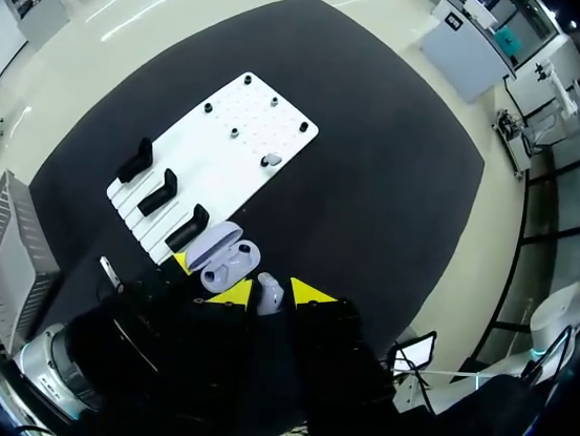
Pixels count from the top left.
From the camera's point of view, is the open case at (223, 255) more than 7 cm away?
yes
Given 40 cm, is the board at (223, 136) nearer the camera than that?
yes
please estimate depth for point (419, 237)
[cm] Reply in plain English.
About 33.2 cm from the camera.
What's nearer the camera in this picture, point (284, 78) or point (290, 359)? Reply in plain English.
Point (290, 359) is nearer the lens.
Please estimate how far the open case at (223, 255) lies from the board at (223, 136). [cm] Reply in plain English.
About 19.5 cm, straight-line.
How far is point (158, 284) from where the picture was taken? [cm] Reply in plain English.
14.6 cm.
